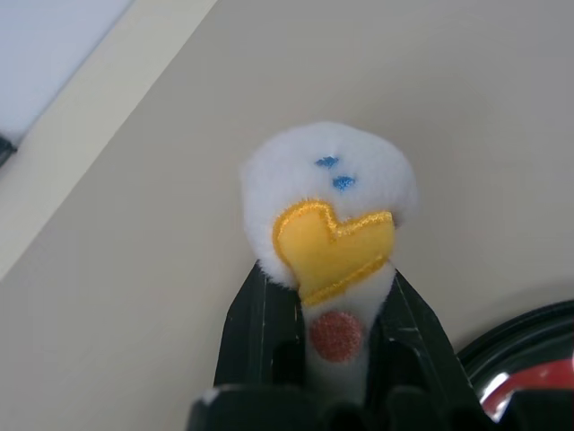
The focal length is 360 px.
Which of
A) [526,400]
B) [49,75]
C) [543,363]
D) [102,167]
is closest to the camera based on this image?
[526,400]

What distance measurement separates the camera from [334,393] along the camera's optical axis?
0.214 feet

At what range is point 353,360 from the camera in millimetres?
65

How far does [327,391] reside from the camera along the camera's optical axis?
0.214ft

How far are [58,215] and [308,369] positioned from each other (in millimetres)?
311

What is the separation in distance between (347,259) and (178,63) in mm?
293

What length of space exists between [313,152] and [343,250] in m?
0.022

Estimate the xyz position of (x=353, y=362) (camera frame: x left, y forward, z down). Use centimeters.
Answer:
(-1.3, 6.5, 2.7)

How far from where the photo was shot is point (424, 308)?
67 millimetres

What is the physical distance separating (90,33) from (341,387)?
50.1cm

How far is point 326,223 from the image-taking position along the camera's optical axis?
0.065m

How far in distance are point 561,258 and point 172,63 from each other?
12.06 inches

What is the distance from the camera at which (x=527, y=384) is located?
0.108 metres

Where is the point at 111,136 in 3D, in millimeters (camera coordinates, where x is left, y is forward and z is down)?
(152, 308, -72)

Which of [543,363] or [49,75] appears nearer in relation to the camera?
[543,363]

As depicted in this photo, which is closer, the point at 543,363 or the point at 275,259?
the point at 275,259

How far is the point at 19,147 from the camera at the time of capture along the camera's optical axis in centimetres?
41.1

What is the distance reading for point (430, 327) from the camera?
6.4 centimetres

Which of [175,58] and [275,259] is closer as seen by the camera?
[275,259]

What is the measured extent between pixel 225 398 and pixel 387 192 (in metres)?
0.046

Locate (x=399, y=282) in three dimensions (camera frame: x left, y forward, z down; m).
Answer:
(-0.024, 0.073, 0.013)

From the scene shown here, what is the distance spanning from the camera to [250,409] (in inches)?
1.95

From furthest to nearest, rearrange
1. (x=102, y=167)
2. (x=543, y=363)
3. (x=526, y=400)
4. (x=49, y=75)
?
(x=49, y=75), (x=102, y=167), (x=543, y=363), (x=526, y=400)
